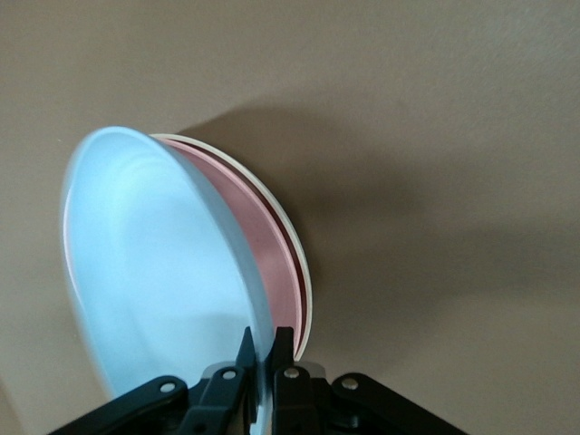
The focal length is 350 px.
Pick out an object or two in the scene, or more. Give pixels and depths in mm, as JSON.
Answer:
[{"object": "blue plate", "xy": [159, 272], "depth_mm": 210}, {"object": "pink plate", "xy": [267, 244], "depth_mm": 190}]

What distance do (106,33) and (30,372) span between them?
0.470 m

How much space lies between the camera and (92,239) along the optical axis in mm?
216

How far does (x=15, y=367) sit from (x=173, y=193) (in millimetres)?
499

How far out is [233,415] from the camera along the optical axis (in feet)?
0.308

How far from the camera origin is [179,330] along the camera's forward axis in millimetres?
212

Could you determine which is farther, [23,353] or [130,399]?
[23,353]

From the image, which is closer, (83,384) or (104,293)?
(104,293)

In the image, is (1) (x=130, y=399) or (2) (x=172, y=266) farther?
(2) (x=172, y=266)

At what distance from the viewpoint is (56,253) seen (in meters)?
0.358

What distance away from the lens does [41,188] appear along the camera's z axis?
0.336 meters

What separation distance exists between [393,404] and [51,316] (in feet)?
1.444

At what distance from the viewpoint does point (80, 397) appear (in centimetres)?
43.0

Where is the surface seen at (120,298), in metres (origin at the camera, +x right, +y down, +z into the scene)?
(-0.111, 0.051, 0.225)

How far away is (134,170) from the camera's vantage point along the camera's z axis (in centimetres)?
18.8

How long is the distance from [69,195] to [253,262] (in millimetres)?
131

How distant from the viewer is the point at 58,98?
28.9cm

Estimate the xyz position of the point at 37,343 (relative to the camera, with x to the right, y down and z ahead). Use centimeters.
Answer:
(-32.3, 15.8, 44.1)
